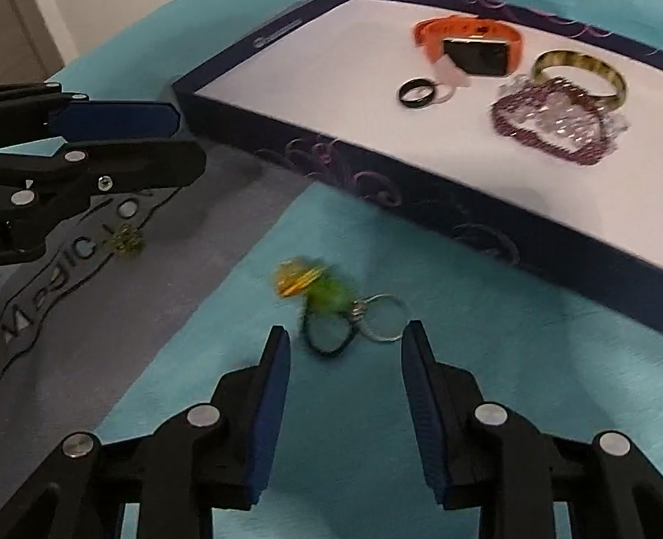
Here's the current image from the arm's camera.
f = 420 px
distance camera the surface at x=644, y=368
[cm] A rough figure will do. Reply in plain English. Answer: Its depth is about 11 cm.
Where along the depth axis is the surface at x=177, y=293, counting from the camera? [cm] A rough figure will do. Reply in plain English. Answer: 17 cm from the camera.
What's the z-distance of the surface at x=92, y=340 from the camera? [cm] A rough figure will do. Reply in plain English. Answer: Approximately 16 cm.
Can you tell how far the surface at x=88, y=29 is from the camera? [cm] A rough figure will do. Reply in plain English. Answer: Roughly 91 cm from the viewpoint.
Find the real distance, not the image one, between the surface at x=158, y=292 and the surface at x=46, y=323. [cm] A rough figure will do. Reply in plain English. Answer: Approximately 6 cm.
